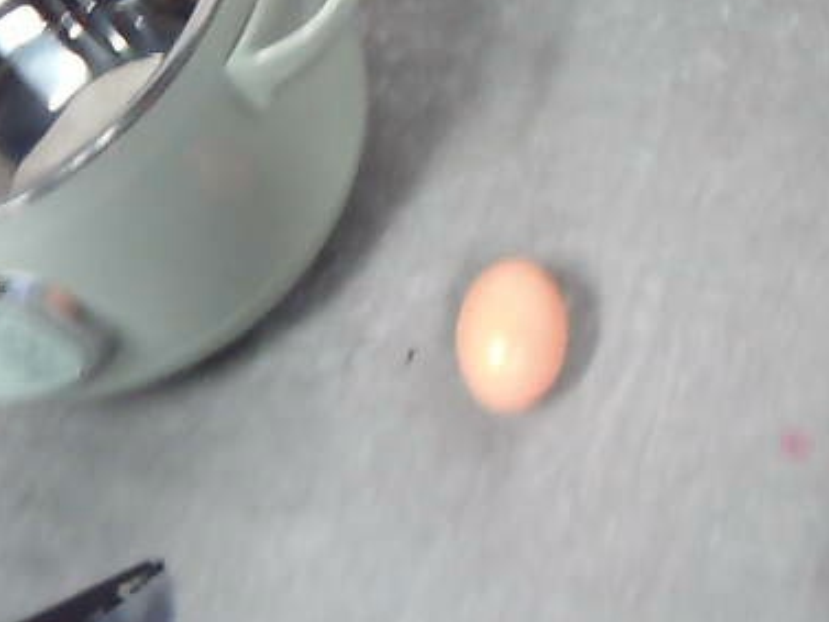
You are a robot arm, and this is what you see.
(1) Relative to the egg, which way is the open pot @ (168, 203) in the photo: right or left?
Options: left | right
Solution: left
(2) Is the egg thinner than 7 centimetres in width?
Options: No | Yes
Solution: Yes
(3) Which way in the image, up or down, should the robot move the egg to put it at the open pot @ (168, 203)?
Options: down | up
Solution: up
